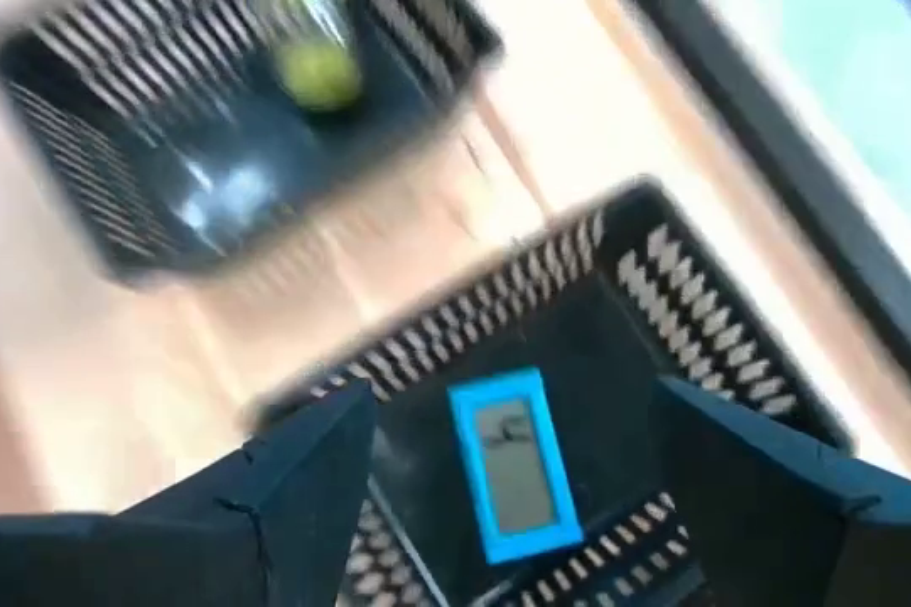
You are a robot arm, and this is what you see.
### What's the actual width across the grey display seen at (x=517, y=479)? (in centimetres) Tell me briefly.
Measured across, the grey display seen at (x=517, y=479) comes to 2.1 centimetres.

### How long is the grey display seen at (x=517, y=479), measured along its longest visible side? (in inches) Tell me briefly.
The span of the grey display seen at (x=517, y=479) along its longest direction is 1.8 inches.

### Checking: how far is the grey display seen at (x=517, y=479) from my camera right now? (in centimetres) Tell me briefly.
The grey display seen at (x=517, y=479) is at a depth of 19.9 centimetres.

